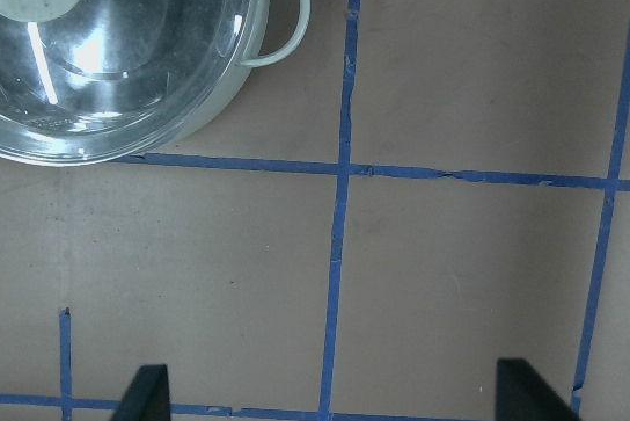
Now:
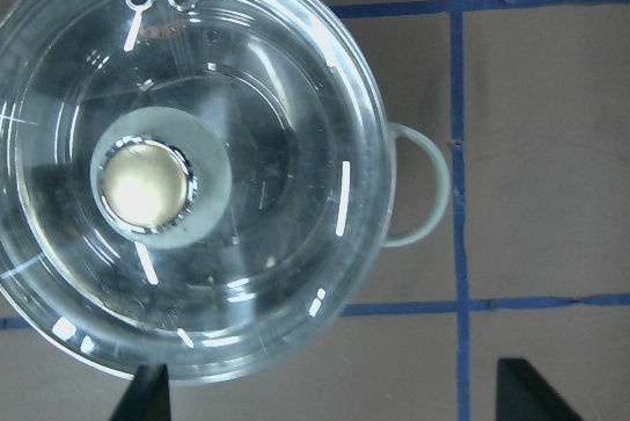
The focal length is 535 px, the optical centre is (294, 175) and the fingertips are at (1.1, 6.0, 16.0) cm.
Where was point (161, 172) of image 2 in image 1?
out of view
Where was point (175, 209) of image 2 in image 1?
out of view
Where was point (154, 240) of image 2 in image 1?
[15, 10]
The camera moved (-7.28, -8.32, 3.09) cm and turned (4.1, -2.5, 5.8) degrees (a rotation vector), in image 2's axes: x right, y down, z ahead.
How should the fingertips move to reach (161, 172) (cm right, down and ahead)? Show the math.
Match in image 1: out of view, so can't triangulate
Estimated depth ≈ 23.7 cm
Right of the camera = (x - centre x) · depth / focal length = (161 - 294) · 23.7 / 535 = -5.9 cm
Down from the camera = (y - centre y) · depth / focal length = (172 - 175) · 23.7 / 535 = -0.1 cm
Offset = (right, down, depth) - fingertips = (-5.9, -0.1, 23.7) - (1.1, 6.0, 16.0) = (-7.0, -6.1, 7.7) cm
Would closing now pinch that exact spot? no
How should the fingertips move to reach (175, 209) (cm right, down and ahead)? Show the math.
Match in image 1: out of view, so can't triangulate
Estimated depth ≈ 23.9 cm
Right of the camera = (x - centre x) · depth / focal length = (175 - 294) · 23.9 / 535 = -5.3 cm
Down from the camera = (y - centre y) · depth / focal length = (209 - 175) · 23.9 / 535 = 1.5 cm
Offset = (right, down, depth) - fingertips = (-5.3, 1.5, 23.9) - (1.1, 6.0, 16.0) = (-6.4, -4.5, 7.9) cm
Would closing now pinch that exact spot? no
